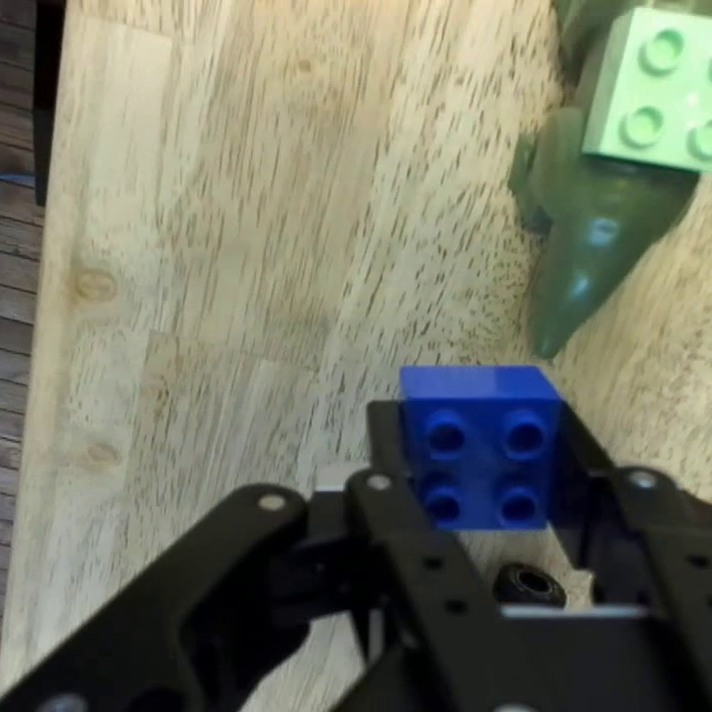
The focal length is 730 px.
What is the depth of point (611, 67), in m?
0.173
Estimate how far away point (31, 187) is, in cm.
116.2
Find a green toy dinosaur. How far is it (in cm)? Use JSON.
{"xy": [597, 248], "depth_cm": 20.8}
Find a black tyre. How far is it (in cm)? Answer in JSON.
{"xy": [529, 583], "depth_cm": 29.2}
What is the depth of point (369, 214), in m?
0.250
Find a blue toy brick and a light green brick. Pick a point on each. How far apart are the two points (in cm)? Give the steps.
Blue toy brick: pixel (479, 465), depth ≈ 15.6 cm
Light green brick: pixel (680, 90), depth ≈ 16.6 cm
Offset in the image plane ≈ 9.7 cm
Depth offset = 16.6 - 15.6 = 1.0 cm
Straight-line distance = √(offset in the image plane² + depth offset²) = √(9.7² + 1.0²) = 9.8 cm
